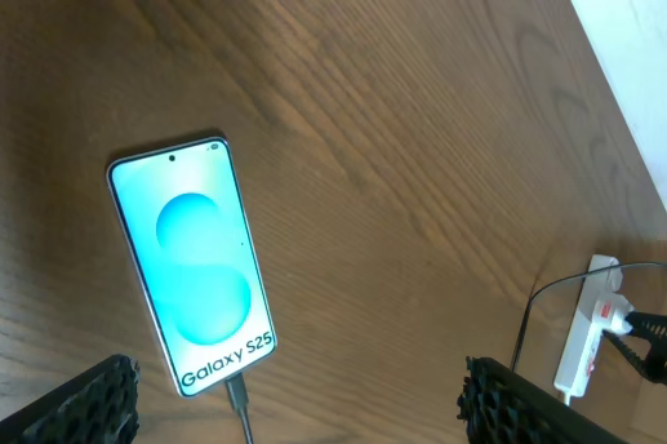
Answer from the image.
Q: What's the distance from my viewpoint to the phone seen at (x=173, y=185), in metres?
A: 0.228 m
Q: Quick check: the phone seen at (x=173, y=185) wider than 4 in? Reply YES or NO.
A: NO
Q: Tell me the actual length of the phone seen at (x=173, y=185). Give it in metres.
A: 0.143 m
